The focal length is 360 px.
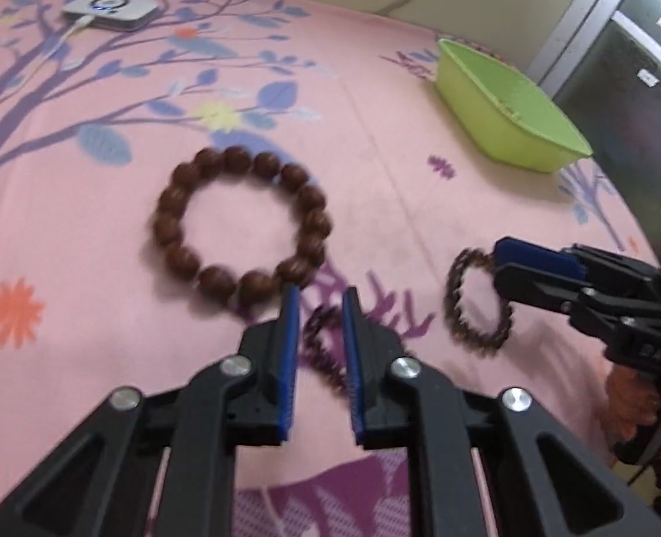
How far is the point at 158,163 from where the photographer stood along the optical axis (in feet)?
0.579

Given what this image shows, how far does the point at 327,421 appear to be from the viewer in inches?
5.70

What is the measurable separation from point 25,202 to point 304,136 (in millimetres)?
179

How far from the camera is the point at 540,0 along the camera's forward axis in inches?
17.48

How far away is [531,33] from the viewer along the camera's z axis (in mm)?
515

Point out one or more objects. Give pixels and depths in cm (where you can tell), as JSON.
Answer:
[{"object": "pink sheet", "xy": [372, 89], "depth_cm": 30.2}, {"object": "thin dark beaded string", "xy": [318, 350]}, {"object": "smaller dark bracelet", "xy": [477, 306]}, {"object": "green tray", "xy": [507, 113], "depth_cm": 25.6}, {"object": "large brown bead bracelet", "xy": [243, 224]}]

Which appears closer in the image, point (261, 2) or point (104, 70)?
point (104, 70)

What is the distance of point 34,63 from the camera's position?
17.5 centimetres

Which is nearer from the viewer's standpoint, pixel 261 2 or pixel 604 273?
pixel 604 273

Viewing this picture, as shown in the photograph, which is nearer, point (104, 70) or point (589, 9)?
point (104, 70)

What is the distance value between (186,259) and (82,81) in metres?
0.174

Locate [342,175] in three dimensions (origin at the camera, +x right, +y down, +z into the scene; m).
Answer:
(0.008, -0.059, 0.223)

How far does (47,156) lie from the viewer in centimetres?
14.9

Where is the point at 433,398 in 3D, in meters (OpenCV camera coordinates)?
(0.022, 0.028, 0.072)

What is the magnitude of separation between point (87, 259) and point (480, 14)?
64.4cm

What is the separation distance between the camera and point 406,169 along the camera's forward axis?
0.825ft

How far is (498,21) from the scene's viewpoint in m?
0.479

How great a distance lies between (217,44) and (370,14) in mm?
276
